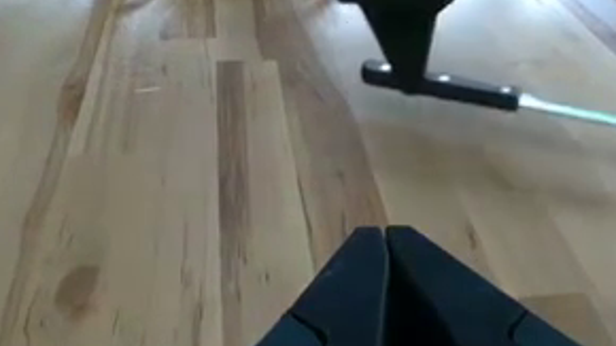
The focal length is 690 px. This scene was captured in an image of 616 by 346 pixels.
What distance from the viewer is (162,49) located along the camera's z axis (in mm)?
519

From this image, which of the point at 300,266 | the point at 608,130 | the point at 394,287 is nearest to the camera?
the point at 394,287

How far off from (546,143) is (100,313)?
282 mm

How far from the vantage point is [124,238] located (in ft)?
1.150

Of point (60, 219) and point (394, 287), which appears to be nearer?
point (394, 287)

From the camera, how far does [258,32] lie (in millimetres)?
549

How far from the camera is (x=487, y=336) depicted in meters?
0.069

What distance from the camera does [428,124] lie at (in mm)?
445

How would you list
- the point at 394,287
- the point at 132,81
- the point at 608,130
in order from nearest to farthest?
the point at 394,287
the point at 608,130
the point at 132,81

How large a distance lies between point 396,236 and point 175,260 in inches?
9.89

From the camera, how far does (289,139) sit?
428 mm

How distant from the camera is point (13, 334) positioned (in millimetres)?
300

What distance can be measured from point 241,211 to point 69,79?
19.0 cm

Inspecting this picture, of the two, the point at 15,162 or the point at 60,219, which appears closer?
the point at 60,219

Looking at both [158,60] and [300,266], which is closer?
[300,266]

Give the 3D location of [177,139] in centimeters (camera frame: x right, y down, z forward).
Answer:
(-8.0, -2.1, 42.4)

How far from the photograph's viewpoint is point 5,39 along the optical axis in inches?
20.75

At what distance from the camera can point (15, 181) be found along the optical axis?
15.14 inches

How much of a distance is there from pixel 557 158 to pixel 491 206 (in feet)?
0.232

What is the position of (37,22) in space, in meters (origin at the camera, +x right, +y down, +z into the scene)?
(-0.218, -0.122, 0.553)

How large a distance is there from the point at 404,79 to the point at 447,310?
0.374 meters

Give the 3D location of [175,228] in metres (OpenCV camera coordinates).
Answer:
(-0.068, 0.028, 0.357)
